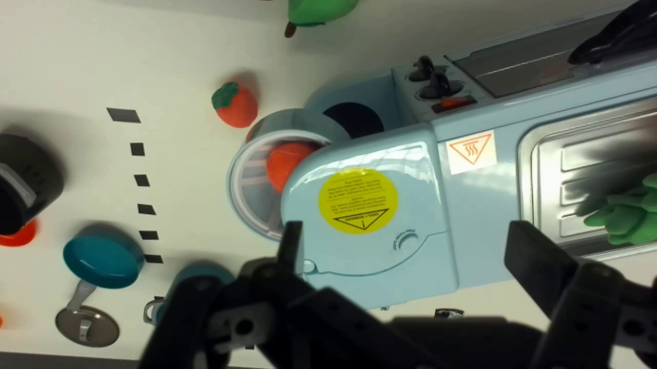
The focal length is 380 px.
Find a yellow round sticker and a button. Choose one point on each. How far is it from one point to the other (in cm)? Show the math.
Yellow round sticker: at (359, 192), depth: about 30.3 cm
Button: at (450, 103), depth: about 28.8 cm
Offset in the image plane: about 9.7 cm
Depth offset = 30.3 - 28.8 = 1.5 cm
Distance = sqrt(offset in the image plane^2 + depth offset^2) = sqrt(9.7^2 + 1.5^2) = 9.8 cm
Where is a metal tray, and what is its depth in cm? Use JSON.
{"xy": [587, 154], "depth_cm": 29.5}
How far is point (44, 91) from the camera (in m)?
0.475
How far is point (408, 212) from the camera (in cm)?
31.1
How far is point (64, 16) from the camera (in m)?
0.431
